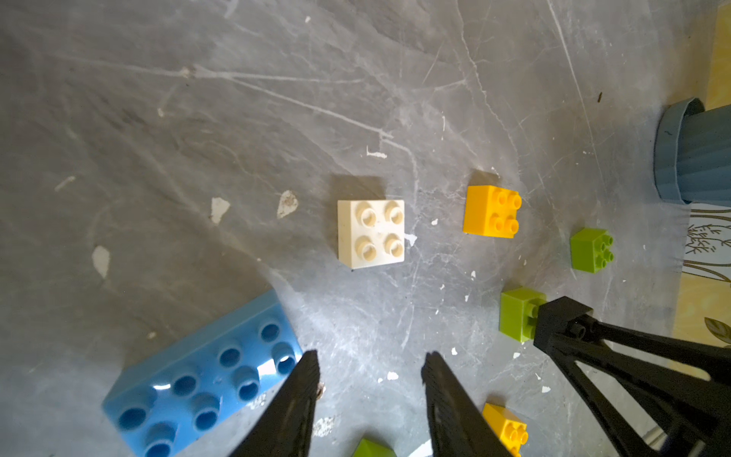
Depth of the surface at column 480, row 384 minus depth of the surface at column 648, row 379? Measure in centimetres. About 7.3 cm.
Does the green brick located at column 591, row 250 or the surface at column 334, row 392 sit farther from the camera? Don't guess: give 'can't see it' if it isn't shown. The green brick located at column 591, row 250.
What is the distance between the camera and the surface at column 561, row 34? Measure in centimetres. About 22.3 cm.
Depth-wise, how much farther is the surface at column 349, row 153 than the long blue brick located at column 202, row 379? Measure in centimetres. Don't guess: give 'can't see it' if it isn't shown. About 4.0 cm.
Where in the image do you see the white brick, and how far from the camera (in centimetres)? Don't guess: give 'can't see it' if it isn't shown. column 372, row 233, 12.8 cm
Where in the image can you see a yellow brick? Don't guess: give 'can't see it' if it isn't shown. column 492, row 212
